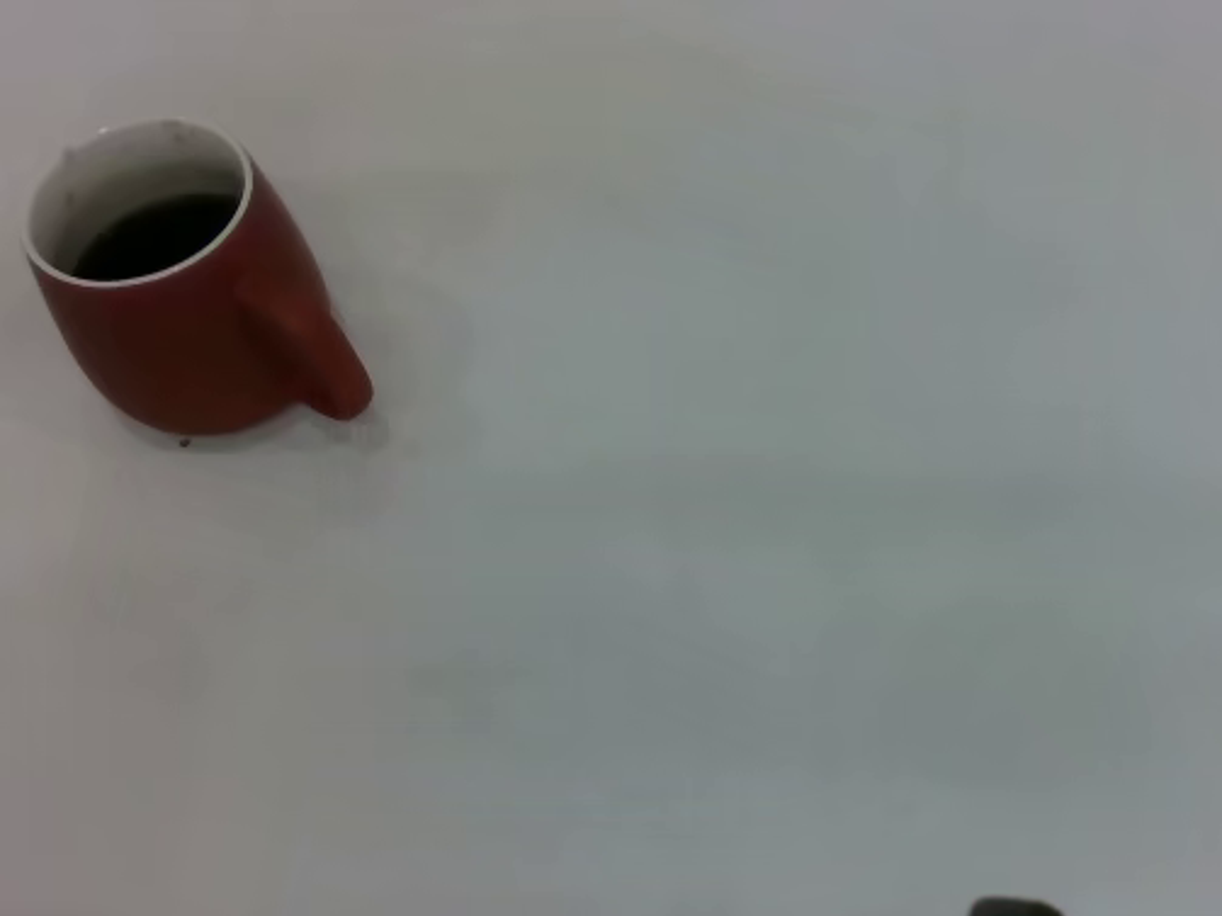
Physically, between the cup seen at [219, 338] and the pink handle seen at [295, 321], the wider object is the cup.
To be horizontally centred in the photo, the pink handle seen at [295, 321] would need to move right.
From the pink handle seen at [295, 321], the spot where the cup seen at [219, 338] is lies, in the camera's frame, 3cm to the left, 1cm down and 0cm back.
